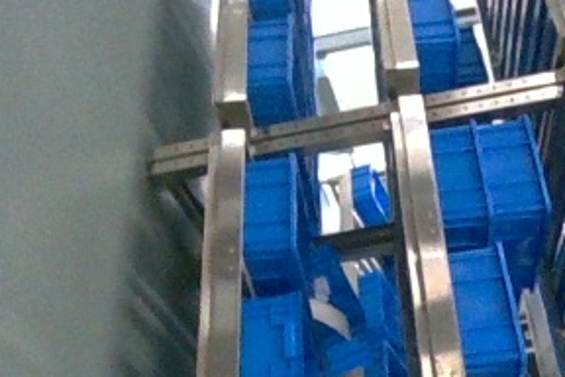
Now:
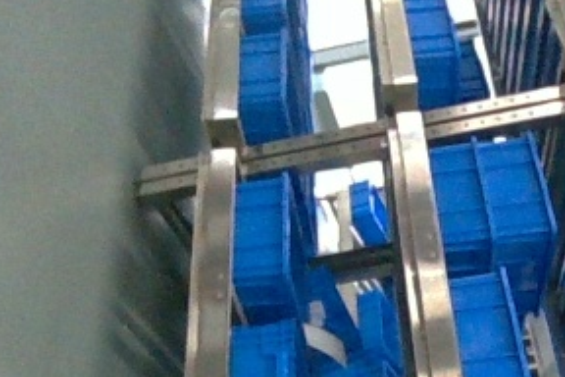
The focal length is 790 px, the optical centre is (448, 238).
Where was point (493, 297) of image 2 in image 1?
[490, 270]
